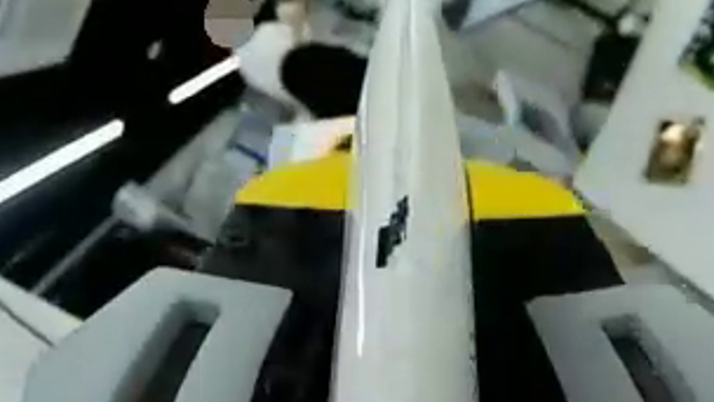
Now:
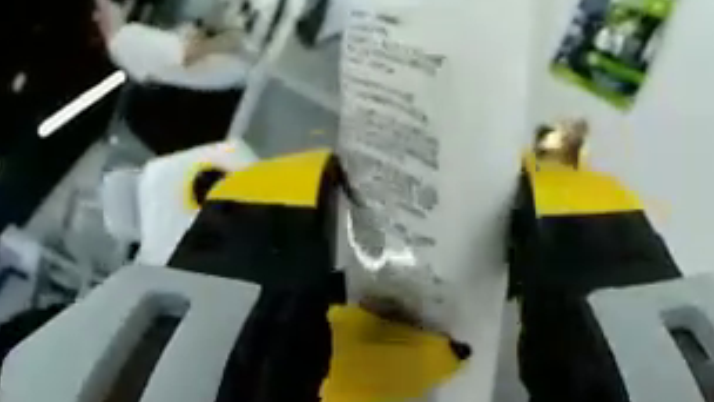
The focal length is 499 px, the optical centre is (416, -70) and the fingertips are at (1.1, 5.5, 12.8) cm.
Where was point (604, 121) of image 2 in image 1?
out of view
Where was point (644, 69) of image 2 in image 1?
out of view
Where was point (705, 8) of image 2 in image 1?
out of view
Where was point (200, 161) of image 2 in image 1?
[336, 131]
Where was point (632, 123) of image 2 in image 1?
out of view
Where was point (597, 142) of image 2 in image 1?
[713, 138]
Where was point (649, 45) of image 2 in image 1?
out of view
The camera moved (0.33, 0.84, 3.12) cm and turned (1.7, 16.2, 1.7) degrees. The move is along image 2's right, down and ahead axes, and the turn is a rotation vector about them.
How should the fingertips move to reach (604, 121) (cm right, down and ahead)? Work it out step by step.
Match in image 1: out of view, so can't triangulate
Estimated depth ≈ 34.0 cm
Right of the camera ≈ 14.3 cm
Down from the camera ≈ 14.5 cm
From the fingertips = (right, down, depth) - fingertips = (14.3, 14.5, 34.0) - (1.1, 5.5, 12.8) = (13.2, 9.0, 21.2) cm
Between the fingers? no
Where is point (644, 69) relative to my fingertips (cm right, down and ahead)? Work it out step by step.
Match in image 1: out of view, so can't triangulate
Estimated depth ≈ 33.0 cm
Right of the camera ≈ 16.8 cm
Down from the camera ≈ 10.2 cm
From the fingertips = (right, down, depth) - fingertips = (16.8, 10.2, 33.0) - (1.1, 5.5, 12.8) = (15.7, 4.7, 20.2) cm
Between the fingers? no
